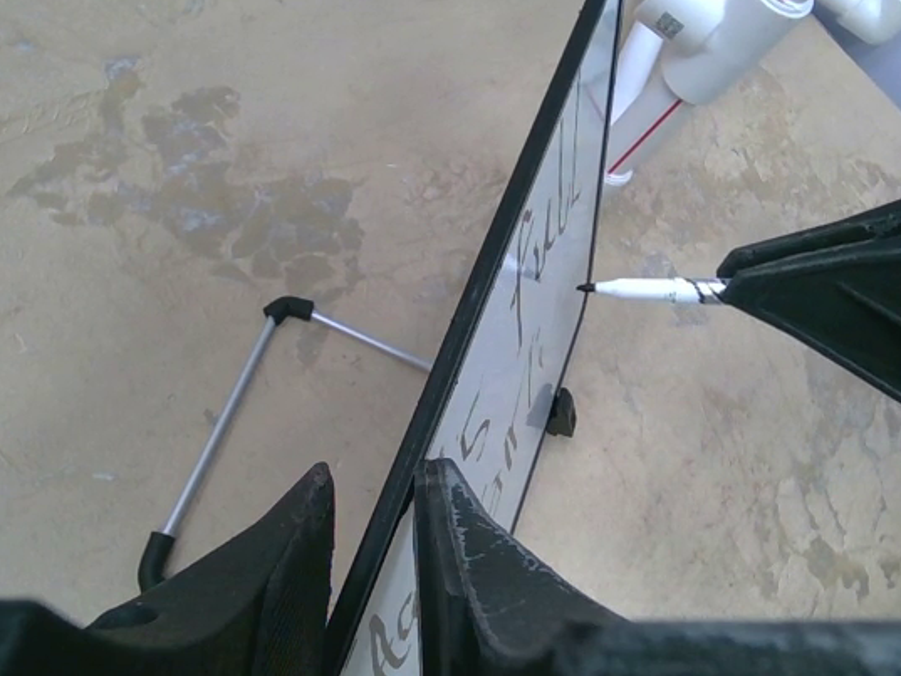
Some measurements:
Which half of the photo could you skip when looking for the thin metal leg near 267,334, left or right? right
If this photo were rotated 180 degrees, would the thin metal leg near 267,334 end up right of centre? yes
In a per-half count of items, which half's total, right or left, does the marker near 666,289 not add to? left
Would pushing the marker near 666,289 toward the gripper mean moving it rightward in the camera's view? no
